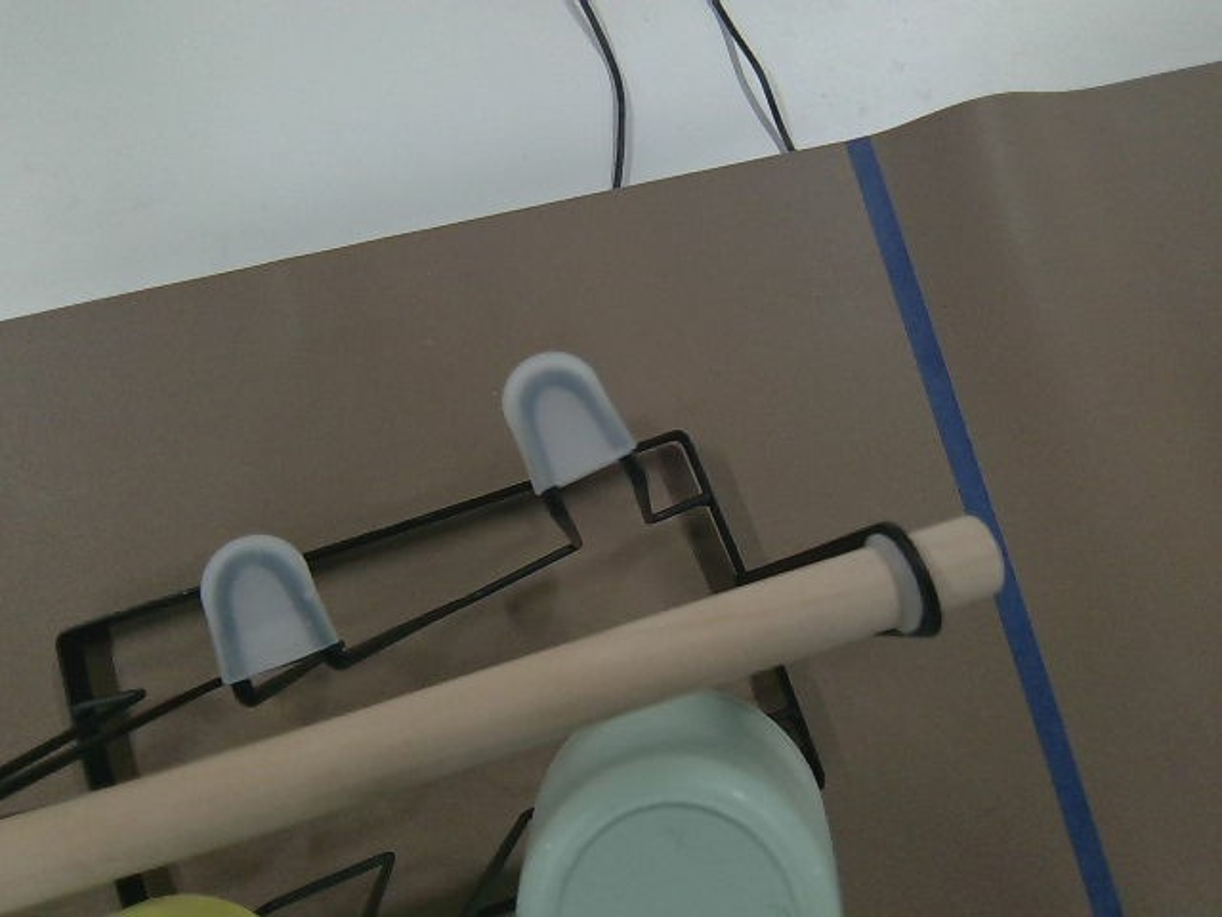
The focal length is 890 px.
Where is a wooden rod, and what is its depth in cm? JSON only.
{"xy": [333, 765], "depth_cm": 13.6}
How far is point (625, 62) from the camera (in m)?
0.48
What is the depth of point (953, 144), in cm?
35.4
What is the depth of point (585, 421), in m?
0.17
